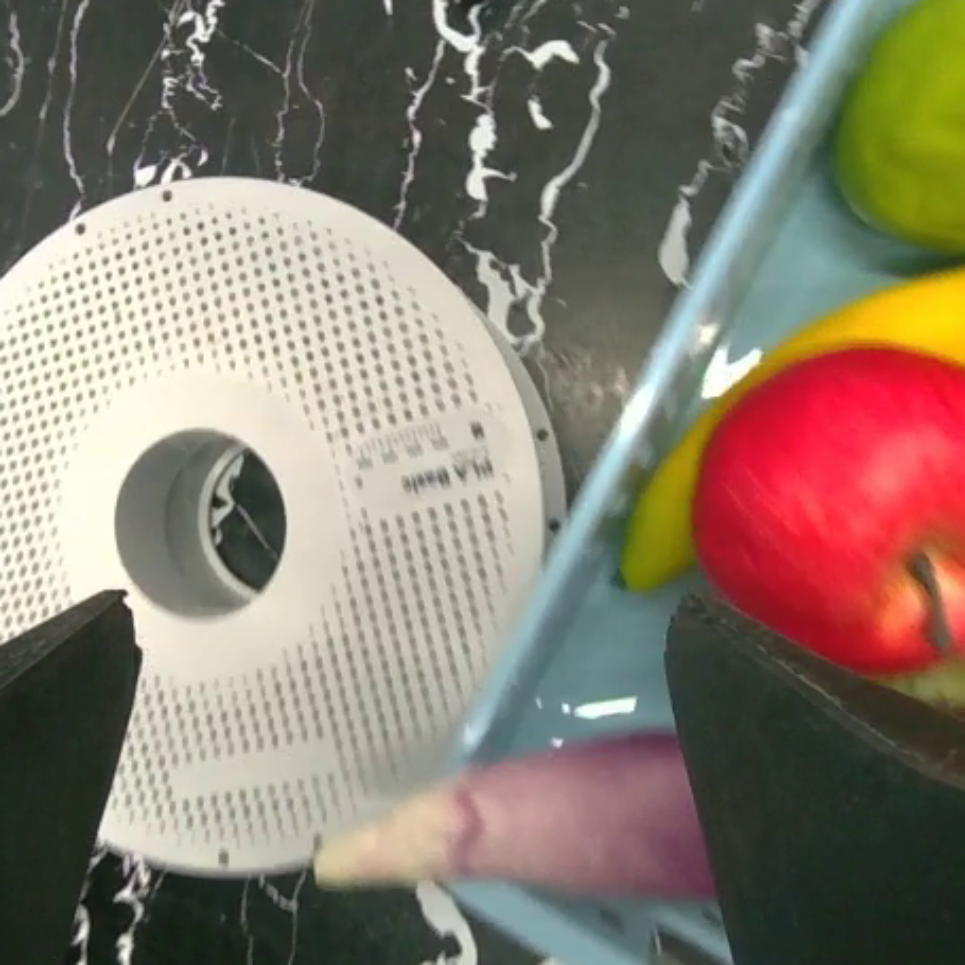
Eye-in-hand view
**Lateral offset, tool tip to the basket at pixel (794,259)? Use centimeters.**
Approximately 12.1 centimeters to the right.

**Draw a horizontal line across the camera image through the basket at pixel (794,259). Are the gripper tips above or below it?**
In the camera image, the gripper tips are below the basket at pixel (794,259).

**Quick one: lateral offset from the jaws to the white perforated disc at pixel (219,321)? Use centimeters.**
Probably 5.1 centimeters to the left.

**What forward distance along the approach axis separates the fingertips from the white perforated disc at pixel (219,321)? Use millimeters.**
Around 125 millimeters forward.

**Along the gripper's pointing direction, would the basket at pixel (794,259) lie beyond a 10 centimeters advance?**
yep

